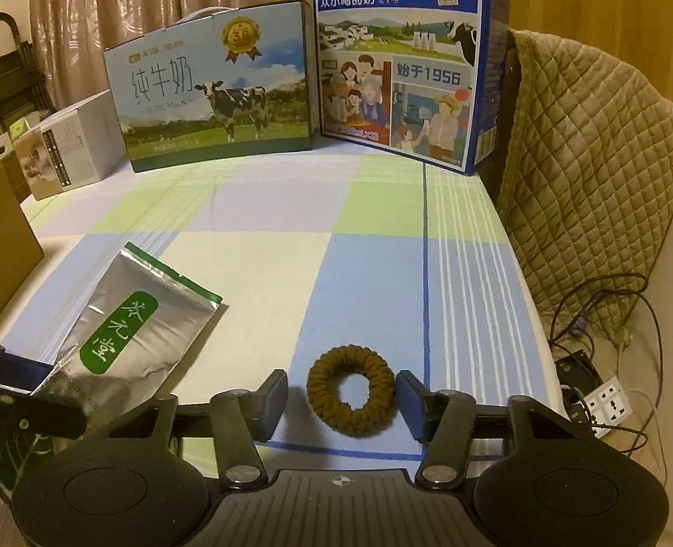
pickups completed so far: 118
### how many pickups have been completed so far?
118 pickups

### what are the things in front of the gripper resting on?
a table with a checked tablecloth

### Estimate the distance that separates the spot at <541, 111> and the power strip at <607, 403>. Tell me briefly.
Somewhere around 44.2 cm.

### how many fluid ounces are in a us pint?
there are 16 us fluid ounces in a us pint.

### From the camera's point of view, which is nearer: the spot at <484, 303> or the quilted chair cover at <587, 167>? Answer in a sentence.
The nearer one is the spot at <484, 303>.

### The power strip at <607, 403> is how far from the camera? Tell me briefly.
Maybe 35.7 cm.

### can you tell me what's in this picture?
a gripper is closing around a brown ring-shaped band on a table, with a silver packet to the left, some printed boxes at the back and a quilted chair on the right.

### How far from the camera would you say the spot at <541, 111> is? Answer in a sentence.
It's 35.9 cm away.

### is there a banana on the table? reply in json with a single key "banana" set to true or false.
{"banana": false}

